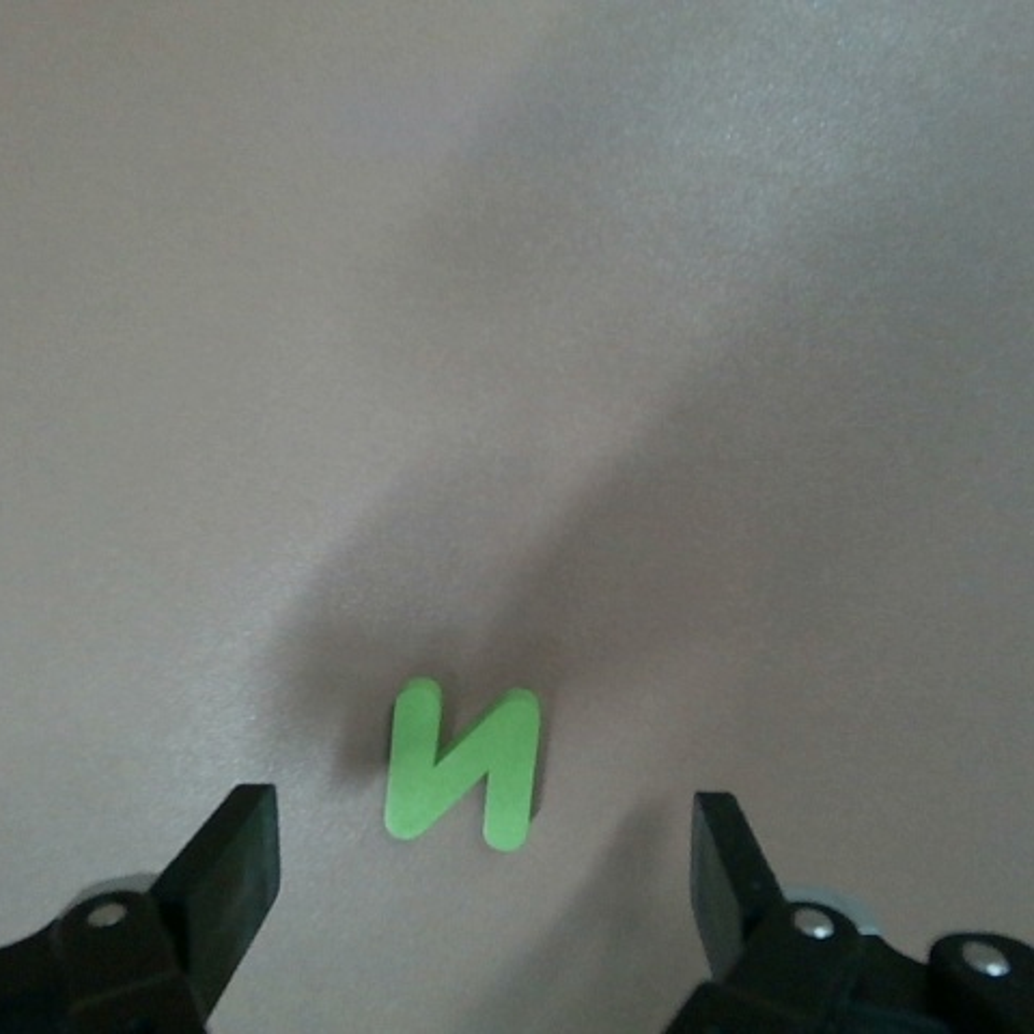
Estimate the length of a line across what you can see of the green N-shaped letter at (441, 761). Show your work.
Real size ≈ 3.0 cm
Edges: (391, 756), (535, 772)
Apparent size = sqrt((535 - 391)^2 + (772 - 756)^2) = 145 px
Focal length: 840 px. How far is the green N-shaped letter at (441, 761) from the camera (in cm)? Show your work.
Distance from the camera = focal length * real size / apparent size = 840 * 3.0 / 145 = 17.4 cm
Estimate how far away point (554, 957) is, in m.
0.181
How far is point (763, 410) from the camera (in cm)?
17.2
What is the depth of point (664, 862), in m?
0.179
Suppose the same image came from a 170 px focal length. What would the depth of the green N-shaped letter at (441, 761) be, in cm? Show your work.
Distance from the camera = focal length * real size / apparent size = 170 * 3.0 / 145 = 3.5 cm
